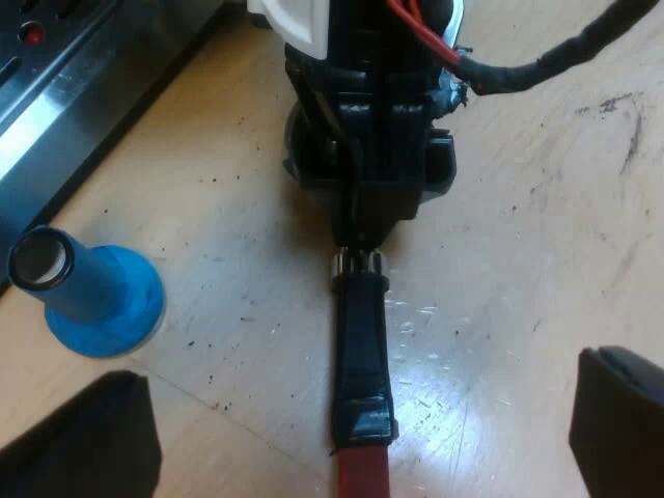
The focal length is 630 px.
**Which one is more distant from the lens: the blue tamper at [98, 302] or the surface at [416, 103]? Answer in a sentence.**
Comparing the surface at [416, 103] and the blue tamper at [98, 302], the more distant object is the blue tamper at [98, 302].

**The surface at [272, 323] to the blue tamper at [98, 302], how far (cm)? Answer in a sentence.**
The Euclidean distance from the surface at [272, 323] to the blue tamper at [98, 302] measures 7.5 cm.

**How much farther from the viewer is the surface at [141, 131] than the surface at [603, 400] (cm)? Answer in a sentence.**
The extra depth of the surface at [141, 131] over the surface at [603, 400] is 20.9 cm.

